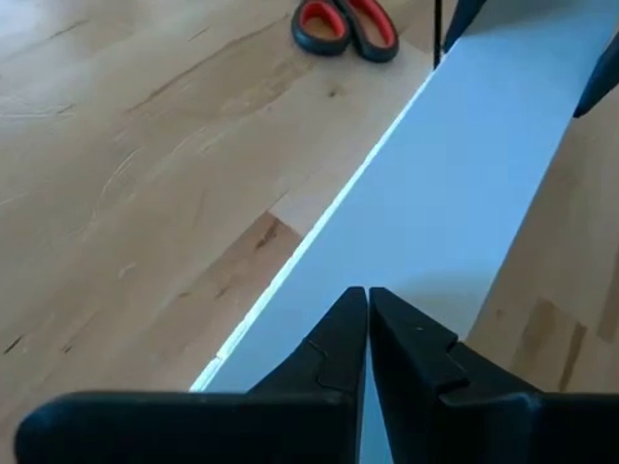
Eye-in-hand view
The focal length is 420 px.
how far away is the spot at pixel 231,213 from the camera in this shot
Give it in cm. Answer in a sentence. The spot at pixel 231,213 lies at roughly 19.7 centimeters from the camera.
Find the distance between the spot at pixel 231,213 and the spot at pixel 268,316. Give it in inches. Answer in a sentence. The straight-line distance between the spot at pixel 231,213 and the spot at pixel 268,316 is 4.0 inches.
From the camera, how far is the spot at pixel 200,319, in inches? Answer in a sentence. In camera coordinates, the spot at pixel 200,319 has a depth of 6.7 inches.
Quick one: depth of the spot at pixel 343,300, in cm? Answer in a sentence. In this image, the depth of the spot at pixel 343,300 is roughly 9.5 centimeters.
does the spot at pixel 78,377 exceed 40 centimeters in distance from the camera no
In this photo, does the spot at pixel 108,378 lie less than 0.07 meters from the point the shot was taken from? no
